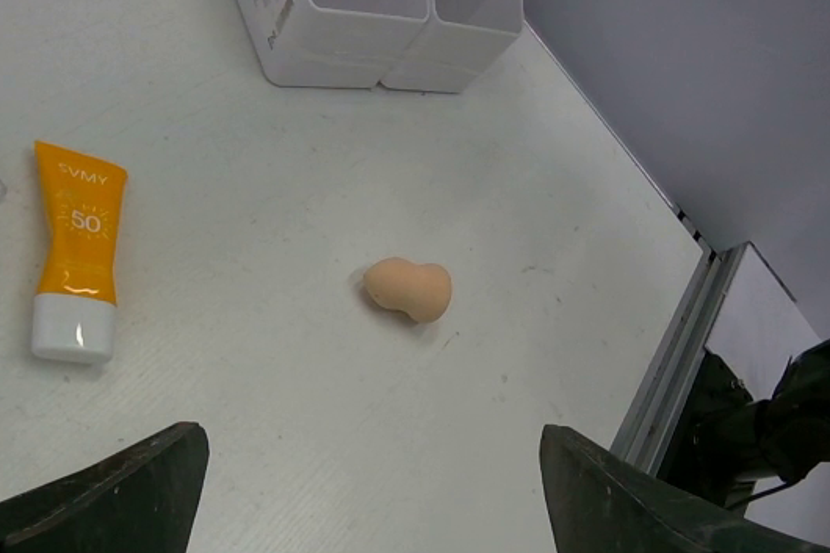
Project the fingertip-to-orange-and-white tube at column 77, row 251 vector onto the approach axis: how long is it?
0.145 m
The beige sponge at column 407, row 289, left or right of the fingertips, and how much?
right by 0.014 m
Is the orange-and-white tube at column 77, row 251 found on the right side of the jaws from the camera's view? Answer yes or no.
no
What's the approach distance from the fingertips to the beige sponge at column 407, row 289?
0.200 m
